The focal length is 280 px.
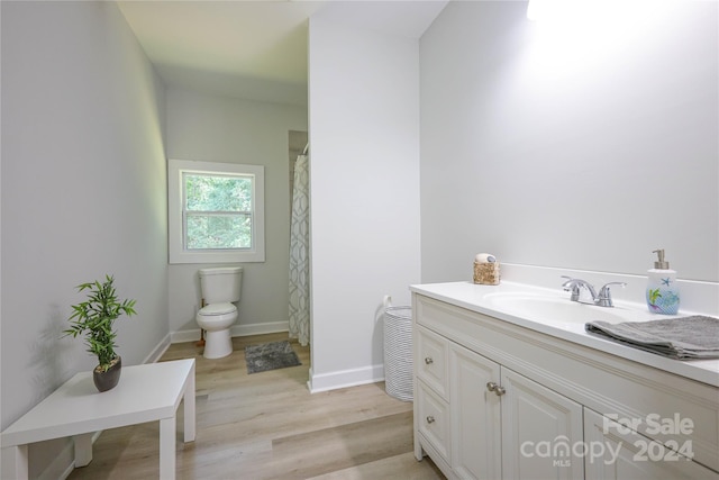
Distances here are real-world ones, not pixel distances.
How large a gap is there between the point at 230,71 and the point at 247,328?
2615 millimetres

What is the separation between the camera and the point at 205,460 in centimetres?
137

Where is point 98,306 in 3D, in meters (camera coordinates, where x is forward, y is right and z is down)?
(1.26, -1.15, 0.29)

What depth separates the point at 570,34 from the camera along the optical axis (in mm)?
1188

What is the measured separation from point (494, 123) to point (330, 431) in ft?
6.32

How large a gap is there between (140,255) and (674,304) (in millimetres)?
2981

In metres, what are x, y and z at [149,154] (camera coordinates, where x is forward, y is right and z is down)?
(2.45, -1.81, -0.74)

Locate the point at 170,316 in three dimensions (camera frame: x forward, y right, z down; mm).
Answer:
(2969, -1975, 797)

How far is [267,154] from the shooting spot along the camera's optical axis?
129 inches

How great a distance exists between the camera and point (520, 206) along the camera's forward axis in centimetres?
143

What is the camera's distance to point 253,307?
3199mm

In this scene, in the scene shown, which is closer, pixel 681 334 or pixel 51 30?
pixel 681 334

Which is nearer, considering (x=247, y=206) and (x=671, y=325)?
(x=671, y=325)

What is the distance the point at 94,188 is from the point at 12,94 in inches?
25.2

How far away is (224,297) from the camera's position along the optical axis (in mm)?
2910

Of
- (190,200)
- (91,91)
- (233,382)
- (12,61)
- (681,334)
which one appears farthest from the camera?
(190,200)

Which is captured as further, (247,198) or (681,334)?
(247,198)

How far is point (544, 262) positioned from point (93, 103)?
2.47m

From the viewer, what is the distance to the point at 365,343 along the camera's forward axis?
6.98ft

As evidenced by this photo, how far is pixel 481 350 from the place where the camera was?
0.98m

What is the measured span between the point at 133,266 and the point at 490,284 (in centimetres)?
240

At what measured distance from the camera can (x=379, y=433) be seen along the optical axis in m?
1.55

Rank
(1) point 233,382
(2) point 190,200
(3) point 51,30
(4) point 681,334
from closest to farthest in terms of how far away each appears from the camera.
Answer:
1. (4) point 681,334
2. (3) point 51,30
3. (1) point 233,382
4. (2) point 190,200
